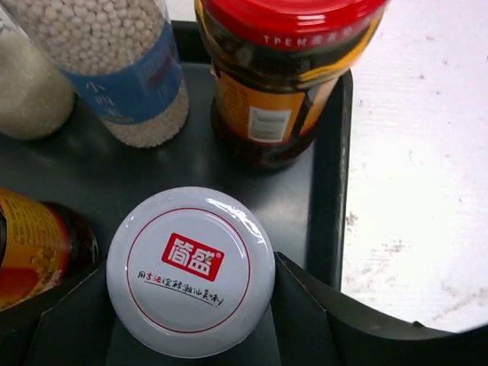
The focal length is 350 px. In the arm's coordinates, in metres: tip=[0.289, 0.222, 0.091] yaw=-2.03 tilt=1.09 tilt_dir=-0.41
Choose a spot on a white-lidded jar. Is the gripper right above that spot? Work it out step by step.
White-lidded jar: pixel (191, 261)
Where the gripper would land: (194, 261)
Error right in the picture ≈ 0.003 m
Error up in the picture ≈ -0.003 m
Picture right, in the arm's axes = (cos(yaw), sin(yaw)) = (cos(-2.03), sin(-2.03)) = (-0.443, -0.896)
Picture up, in the arm's axes = (-sin(yaw), cos(yaw)) = (0.896, -0.443)
Move = error right · picture right + error up · picture up = 0.003 · (-0.443, -0.896) + (-0.003) · (0.896, -0.443) = (-0.004, -0.001) m
Target = tip + move = (0.289, 0.222) + (-0.004, -0.001) = (0.285, 0.221) m
Distance to move = √((-0.004)² + (-0.001)²) = 0.004 m
Lined up (within 0.02 m)? 0.004 < 0.02, so yes
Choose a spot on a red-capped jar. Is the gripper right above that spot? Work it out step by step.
Red-capped jar: pixel (279, 52)
Where the gripper would land: (194, 261)
Error right in the picture ≈ 0.034 m
Error up in the picture ≈ 0.058 m
Picture right, in the arm's axes = (cos(yaw), sin(yaw)) = (cos(-2.03), sin(-2.03)) = (-0.443, -0.896)
Picture up, in the arm's axes = (-sin(yaw), cos(yaw)) = (0.896, -0.443)
Move = error right · picture right + error up · picture up = 0.034 · (-0.443, -0.896) + 0.058 · (0.896, -0.443) = (0.037, -0.056) m
Target = tip + move = (0.289, 0.222) + (0.037, -0.056) = (0.326, 0.166) m
Distance to move = √(0.037² + (-0.056)²) = 0.067 m
Lined up (within 0.02 m)? 0.067 ≥ 0.02, so no
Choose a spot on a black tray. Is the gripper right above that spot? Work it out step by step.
Black tray: pixel (78, 168)
Where the gripper would land: (194, 261)
Error right in the picture ≈ -0.088 m
Error up in the picture ≈ 0.070 m
Picture right, in the arm's axes = (cos(yaw), sin(yaw)) = (cos(-2.03), sin(-2.03)) = (-0.443, -0.896)
Picture up, in the arm's axes = (-sin(yaw), cos(yaw)) = (0.896, -0.443)
Move = error right · picture right + error up · picture up = -0.088 · (-0.443, -0.896) + 0.070 · (0.896, -0.443) = (0.102, 0.048) m
Target = tip + move = (0.289, 0.222) + (0.102, 0.048) = (0.391, 0.270) m
Distance to move = √(0.102² + 0.048²) = 0.113 m
Lined up (within 0.02 m)? 0.113 ≥ 0.02, so no
